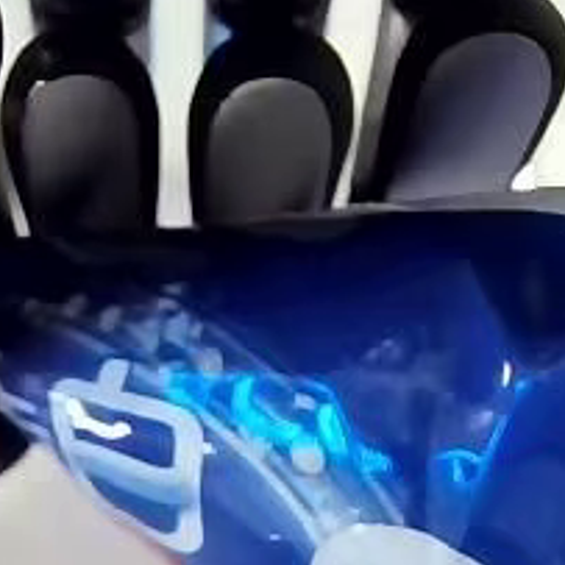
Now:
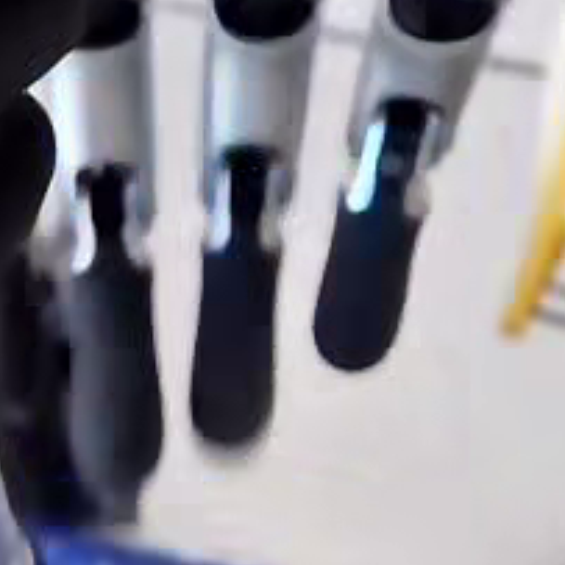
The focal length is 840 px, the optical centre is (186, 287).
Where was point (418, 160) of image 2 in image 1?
moved
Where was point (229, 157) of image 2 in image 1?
moved
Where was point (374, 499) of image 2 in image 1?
out of view
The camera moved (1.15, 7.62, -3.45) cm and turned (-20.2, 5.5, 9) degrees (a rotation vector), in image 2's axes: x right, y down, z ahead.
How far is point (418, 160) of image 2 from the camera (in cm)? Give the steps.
In image 1: it moved, so can't triangulate
Estimated depth ≈ 13.4 cm
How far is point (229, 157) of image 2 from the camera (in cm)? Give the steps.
In image 1: it moved, so can't triangulate
Estimated depth ≈ 14.4 cm
